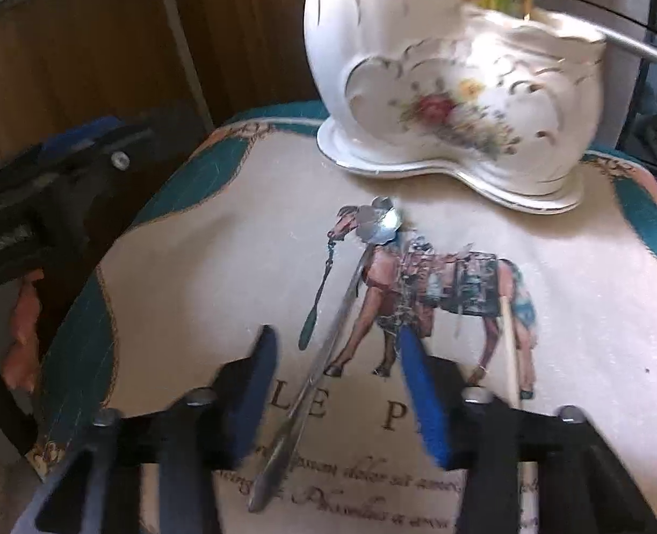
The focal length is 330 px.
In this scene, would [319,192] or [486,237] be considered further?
[319,192]

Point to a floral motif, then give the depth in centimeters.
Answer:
[436,109], 14.8 centimeters

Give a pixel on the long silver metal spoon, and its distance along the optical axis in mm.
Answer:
[334,331], 152 mm

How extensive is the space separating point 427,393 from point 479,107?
0.130 meters

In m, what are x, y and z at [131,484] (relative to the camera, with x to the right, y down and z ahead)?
(-0.046, 0.051, 0.054)

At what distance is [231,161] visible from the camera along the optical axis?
0.810ft

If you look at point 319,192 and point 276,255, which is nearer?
point 276,255

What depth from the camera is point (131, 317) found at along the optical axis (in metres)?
0.171

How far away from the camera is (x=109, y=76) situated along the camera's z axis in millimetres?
301

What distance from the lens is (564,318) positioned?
0.436 ft

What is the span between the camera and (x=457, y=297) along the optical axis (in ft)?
0.503

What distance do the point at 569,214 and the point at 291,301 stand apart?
0.593ft

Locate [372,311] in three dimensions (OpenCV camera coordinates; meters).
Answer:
(0.021, 0.021, 0.156)

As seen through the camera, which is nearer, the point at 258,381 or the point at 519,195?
the point at 258,381

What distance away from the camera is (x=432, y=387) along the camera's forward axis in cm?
8.1

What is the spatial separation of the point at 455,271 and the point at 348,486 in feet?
0.379

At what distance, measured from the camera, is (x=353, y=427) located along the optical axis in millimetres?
123

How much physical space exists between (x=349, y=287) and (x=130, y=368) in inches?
5.02

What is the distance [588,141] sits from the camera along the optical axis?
0.127 m
